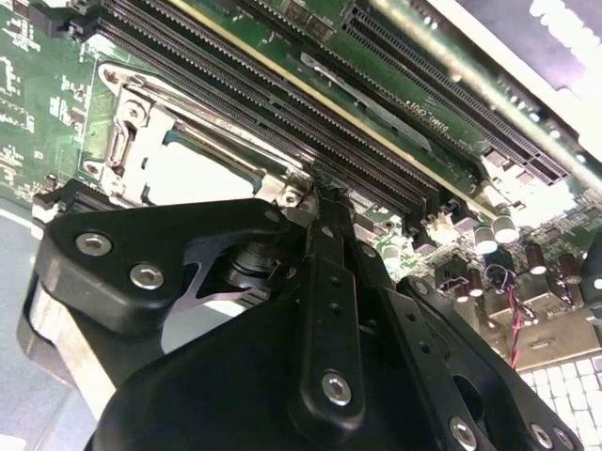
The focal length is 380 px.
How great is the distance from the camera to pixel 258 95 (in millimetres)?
129

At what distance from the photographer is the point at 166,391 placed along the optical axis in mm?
56

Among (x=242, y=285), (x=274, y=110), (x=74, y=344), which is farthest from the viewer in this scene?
(x=274, y=110)

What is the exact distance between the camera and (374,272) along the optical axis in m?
0.111

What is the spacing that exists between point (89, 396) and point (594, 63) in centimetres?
9.1

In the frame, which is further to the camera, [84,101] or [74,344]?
[84,101]

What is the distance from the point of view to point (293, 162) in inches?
5.84

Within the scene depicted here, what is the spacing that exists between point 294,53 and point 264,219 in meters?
0.048

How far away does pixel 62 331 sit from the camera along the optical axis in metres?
0.070

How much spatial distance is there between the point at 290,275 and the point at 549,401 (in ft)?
0.430

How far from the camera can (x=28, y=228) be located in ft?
0.677

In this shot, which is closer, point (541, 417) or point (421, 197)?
point (541, 417)

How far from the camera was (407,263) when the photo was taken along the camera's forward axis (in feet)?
0.602

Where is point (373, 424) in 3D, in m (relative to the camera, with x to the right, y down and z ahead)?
(0.013, 0.035, 0.066)

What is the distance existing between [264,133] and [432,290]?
0.266 feet

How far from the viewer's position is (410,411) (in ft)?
0.224

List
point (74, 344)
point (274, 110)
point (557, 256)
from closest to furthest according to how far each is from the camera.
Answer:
point (74, 344) < point (274, 110) < point (557, 256)

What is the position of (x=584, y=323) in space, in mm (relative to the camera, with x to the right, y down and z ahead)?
(119, 42, 154)

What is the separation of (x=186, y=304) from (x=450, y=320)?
7.2 centimetres

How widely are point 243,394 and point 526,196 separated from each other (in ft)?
0.434

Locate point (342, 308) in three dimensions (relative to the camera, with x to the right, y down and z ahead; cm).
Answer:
(1.0, 1.9, 8.2)

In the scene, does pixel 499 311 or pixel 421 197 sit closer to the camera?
pixel 421 197

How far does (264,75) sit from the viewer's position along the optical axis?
123mm
